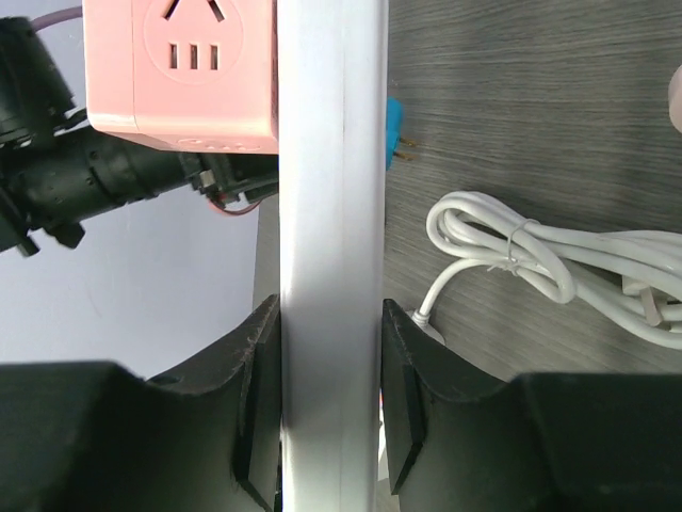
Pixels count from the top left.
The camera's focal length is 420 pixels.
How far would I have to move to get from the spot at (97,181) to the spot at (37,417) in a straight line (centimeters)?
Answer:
About 27.1 cm.
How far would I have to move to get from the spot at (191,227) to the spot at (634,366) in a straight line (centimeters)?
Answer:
About 59.0 cm.
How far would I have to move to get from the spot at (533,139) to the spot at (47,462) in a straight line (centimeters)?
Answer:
About 27.3 cm.
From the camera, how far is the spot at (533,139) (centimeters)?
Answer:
About 25.1 cm.
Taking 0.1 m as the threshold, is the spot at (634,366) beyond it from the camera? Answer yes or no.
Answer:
Yes.
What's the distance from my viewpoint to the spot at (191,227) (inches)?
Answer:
About 25.5 in.
